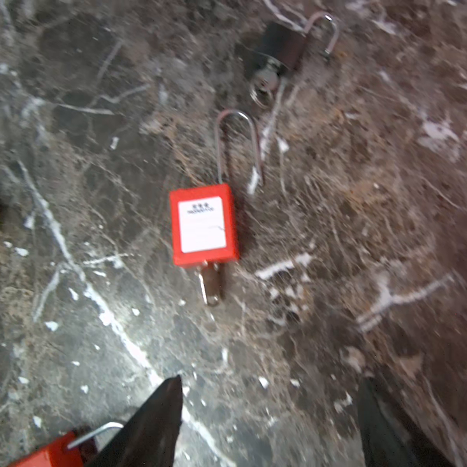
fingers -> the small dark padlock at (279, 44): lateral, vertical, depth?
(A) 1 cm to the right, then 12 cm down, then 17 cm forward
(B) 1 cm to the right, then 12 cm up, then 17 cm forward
B
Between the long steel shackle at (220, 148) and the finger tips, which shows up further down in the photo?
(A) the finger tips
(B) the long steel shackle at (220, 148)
A
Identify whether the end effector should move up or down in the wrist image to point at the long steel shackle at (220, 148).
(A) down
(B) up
B
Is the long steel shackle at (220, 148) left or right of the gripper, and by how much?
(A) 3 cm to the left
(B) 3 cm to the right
A
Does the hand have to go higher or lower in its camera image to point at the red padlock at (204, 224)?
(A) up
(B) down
A
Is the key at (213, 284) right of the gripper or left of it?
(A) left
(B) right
A
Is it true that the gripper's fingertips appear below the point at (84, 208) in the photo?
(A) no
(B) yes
B
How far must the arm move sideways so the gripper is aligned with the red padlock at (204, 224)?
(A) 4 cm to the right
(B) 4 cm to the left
B
